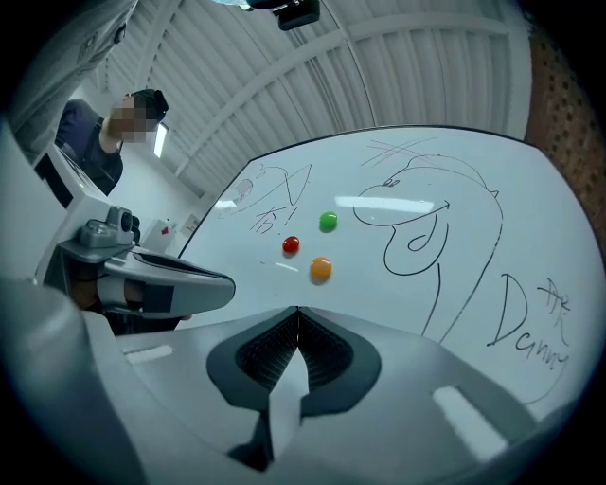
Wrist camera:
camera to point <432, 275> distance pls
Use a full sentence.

Judging by eye, point <432, 275> is 12.6 centimetres from the camera.

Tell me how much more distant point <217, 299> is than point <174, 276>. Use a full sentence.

Along the optical axis, point <217, 299> is offset behind point <174, 276> by 2.8 centimetres.

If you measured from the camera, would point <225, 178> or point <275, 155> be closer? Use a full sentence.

In this photo, of point <225, 178> and point <275, 155>, the one closer to the camera is point <275, 155>.

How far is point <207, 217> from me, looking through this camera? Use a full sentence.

The depth at point <207, 217> is 46.9 centimetres.

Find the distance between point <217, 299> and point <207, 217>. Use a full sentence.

Taking depth into account, point <217, 299> and point <207, 217> are 47.6 centimetres apart.

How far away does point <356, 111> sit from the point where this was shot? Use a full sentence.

Looking through the camera, point <356, 111> is about 107.2 centimetres away.

